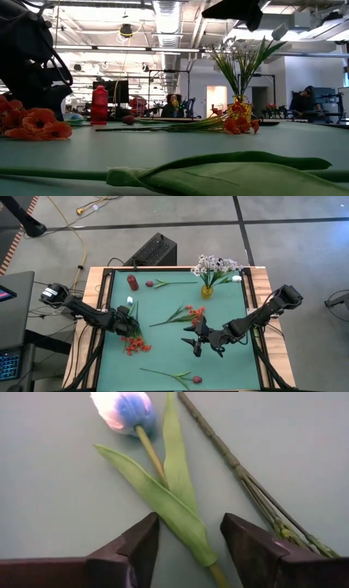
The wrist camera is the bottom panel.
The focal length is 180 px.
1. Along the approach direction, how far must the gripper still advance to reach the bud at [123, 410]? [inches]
0.6 in
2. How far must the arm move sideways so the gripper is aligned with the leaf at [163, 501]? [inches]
0.7 in to the left
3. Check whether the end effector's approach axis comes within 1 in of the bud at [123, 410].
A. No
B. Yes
A
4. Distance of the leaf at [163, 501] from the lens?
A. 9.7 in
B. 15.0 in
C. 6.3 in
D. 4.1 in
D
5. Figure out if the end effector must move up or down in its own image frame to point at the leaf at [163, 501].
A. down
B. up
B
